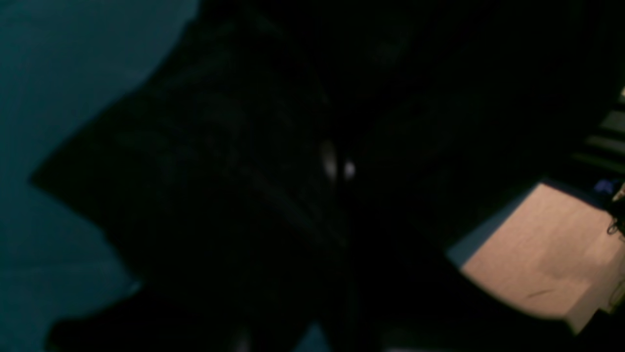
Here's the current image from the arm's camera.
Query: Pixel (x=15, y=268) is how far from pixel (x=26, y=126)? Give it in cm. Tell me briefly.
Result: Straight-line distance, pixel (x=26, y=126) to pixel (x=15, y=268): 8.9 centimetres.
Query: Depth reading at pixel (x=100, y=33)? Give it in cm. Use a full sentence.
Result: In camera coordinates, pixel (x=100, y=33) has a depth of 11.9 centimetres.
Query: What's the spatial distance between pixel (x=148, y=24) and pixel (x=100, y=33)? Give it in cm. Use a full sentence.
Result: A string stretched from pixel (x=148, y=24) to pixel (x=100, y=33) would measure 2.2 centimetres.
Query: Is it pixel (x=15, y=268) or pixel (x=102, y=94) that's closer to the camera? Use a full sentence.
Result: Of pixel (x=102, y=94) and pixel (x=15, y=268), the one nearer the lens is pixel (x=102, y=94).
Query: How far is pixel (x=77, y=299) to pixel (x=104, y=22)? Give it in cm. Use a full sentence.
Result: Measured in 3D, the distance from pixel (x=77, y=299) to pixel (x=104, y=22) is 16.1 centimetres.
